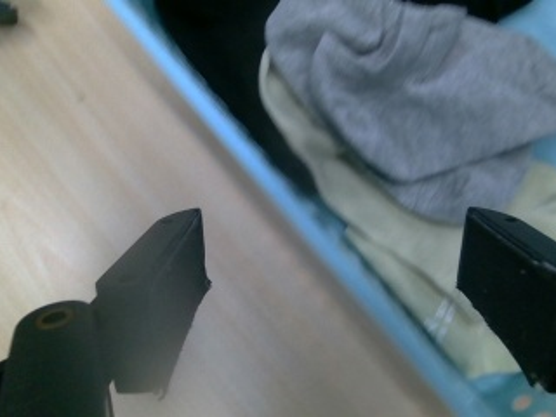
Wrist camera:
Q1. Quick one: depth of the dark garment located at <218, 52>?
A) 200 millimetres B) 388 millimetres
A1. A

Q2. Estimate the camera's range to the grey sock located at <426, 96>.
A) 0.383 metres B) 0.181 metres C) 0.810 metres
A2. B

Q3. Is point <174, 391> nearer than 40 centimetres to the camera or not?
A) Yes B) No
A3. A

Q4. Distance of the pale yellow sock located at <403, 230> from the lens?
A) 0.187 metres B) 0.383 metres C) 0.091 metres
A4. A

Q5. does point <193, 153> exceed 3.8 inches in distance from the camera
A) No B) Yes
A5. B

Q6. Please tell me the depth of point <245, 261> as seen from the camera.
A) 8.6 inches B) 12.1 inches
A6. A

